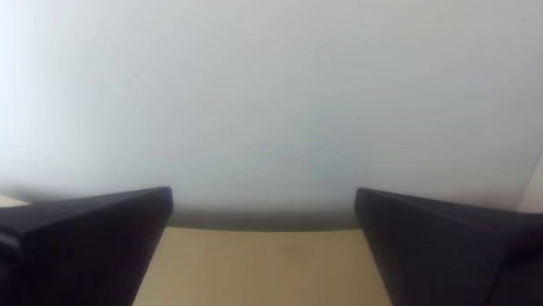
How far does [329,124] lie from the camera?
1.675 feet

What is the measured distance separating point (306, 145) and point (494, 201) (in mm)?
526

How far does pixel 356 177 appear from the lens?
57.2cm

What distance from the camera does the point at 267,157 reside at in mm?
555

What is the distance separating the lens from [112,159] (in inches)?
23.04

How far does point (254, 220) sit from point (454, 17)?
55.3cm

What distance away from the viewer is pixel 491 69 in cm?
43.2

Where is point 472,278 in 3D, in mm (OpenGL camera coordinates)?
(42, -28, -50)

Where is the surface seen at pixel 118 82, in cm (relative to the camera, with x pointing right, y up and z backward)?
(-27.6, 12.0, -48.7)

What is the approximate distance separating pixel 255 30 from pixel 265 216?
384 millimetres

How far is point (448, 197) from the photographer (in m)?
0.597

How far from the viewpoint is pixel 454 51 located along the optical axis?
422 mm

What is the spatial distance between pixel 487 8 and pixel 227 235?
588 millimetres

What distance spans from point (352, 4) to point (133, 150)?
0.482 metres

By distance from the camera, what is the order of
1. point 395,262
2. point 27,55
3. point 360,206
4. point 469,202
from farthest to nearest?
1. point 469,202
2. point 27,55
3. point 360,206
4. point 395,262

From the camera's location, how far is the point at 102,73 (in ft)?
1.562

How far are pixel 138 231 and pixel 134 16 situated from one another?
450 mm

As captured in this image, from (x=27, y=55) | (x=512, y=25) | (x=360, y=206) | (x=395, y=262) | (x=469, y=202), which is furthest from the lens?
(x=469, y=202)

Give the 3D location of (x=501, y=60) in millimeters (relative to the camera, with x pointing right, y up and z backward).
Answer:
(425, 154, -420)

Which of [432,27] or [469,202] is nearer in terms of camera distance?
[432,27]

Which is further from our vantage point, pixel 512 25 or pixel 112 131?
pixel 112 131

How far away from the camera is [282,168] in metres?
0.568

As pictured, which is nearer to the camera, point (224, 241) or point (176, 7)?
point (176, 7)
